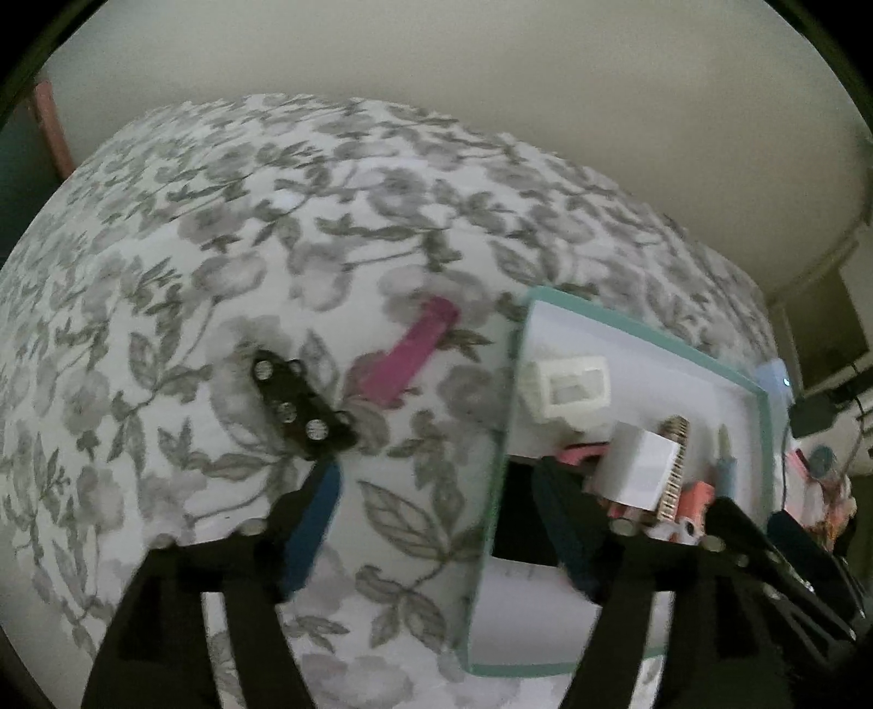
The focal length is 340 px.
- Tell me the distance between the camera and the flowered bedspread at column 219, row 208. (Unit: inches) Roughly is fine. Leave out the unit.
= 9
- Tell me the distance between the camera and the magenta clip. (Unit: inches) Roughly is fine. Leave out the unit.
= 8
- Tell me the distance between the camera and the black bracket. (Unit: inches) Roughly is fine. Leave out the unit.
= 6
